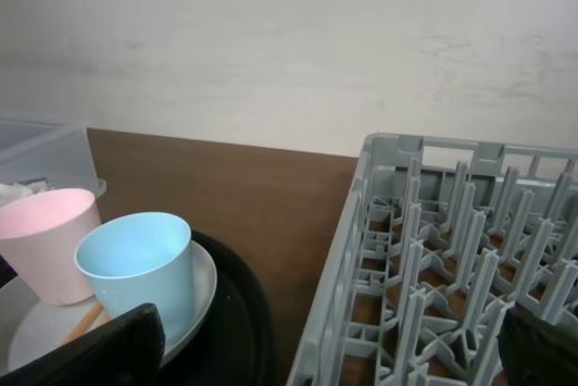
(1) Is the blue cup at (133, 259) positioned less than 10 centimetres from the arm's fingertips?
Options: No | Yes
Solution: No
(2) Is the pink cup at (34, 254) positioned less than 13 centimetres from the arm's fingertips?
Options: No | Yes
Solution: No
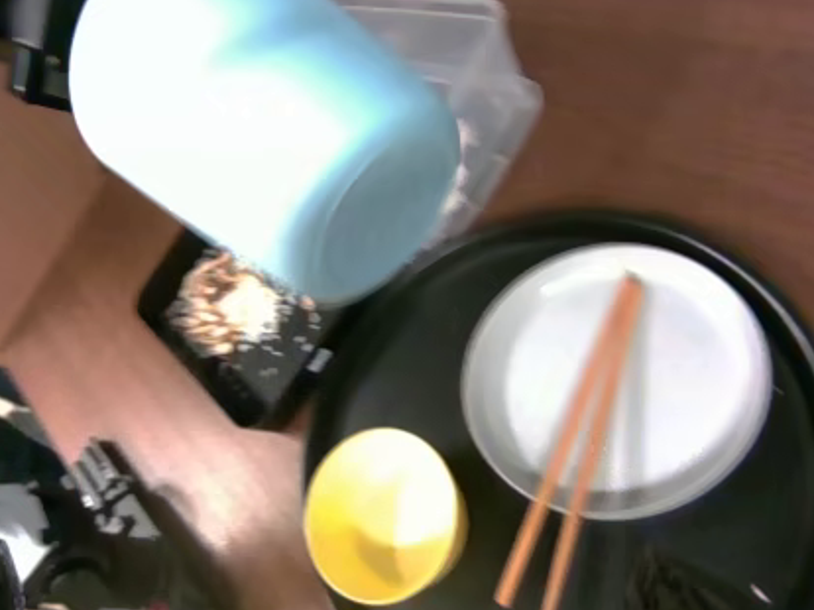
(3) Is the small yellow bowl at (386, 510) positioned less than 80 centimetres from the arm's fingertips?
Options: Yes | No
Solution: Yes
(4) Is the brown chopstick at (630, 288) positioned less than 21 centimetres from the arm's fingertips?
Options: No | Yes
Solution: No
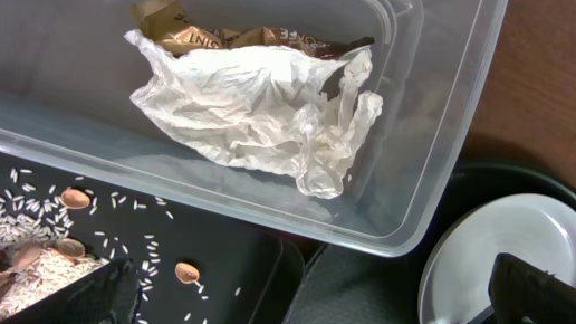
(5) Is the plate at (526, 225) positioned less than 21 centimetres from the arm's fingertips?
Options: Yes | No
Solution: No
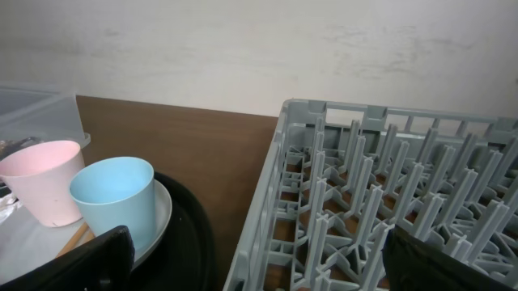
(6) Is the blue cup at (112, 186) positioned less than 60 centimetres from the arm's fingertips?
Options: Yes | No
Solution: Yes
